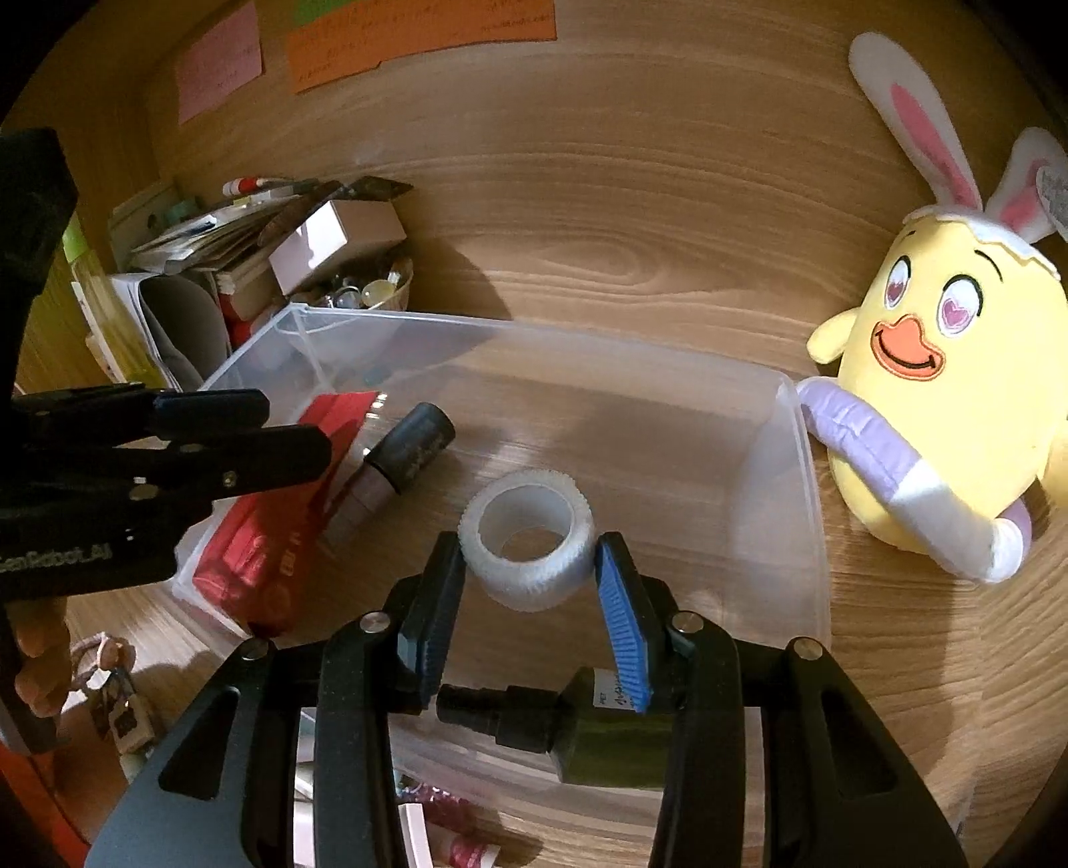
<question>In this gripper camera view, is the white tape roll narrow enough to fit between fingers that open to 2 cm?
A: No B: Yes</question>
<answer>A</answer>
<question>Assuming the white tape roll stays put, should the dark bottle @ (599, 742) be carried down or up in the picture to reach it?
A: up B: down</question>
<answer>A</answer>
